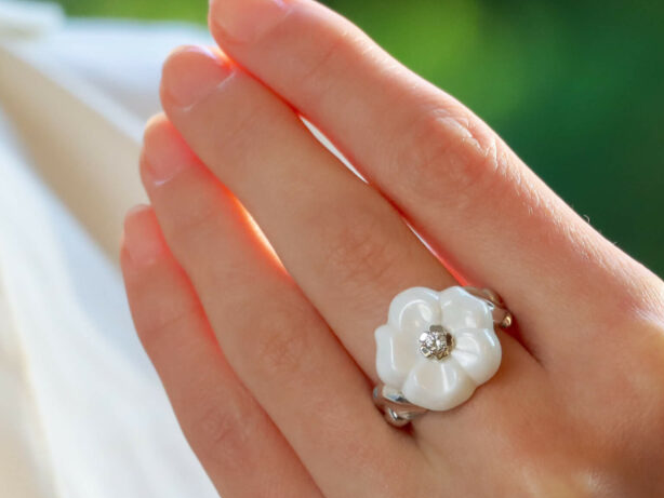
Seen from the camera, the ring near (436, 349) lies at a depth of eighteen centimetres.
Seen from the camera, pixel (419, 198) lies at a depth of nineteen centimetres.
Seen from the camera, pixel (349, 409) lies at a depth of nineteen centimetres.
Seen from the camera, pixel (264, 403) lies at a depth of nineteen centimetres.
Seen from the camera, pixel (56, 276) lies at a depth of twenty-five centimetres.
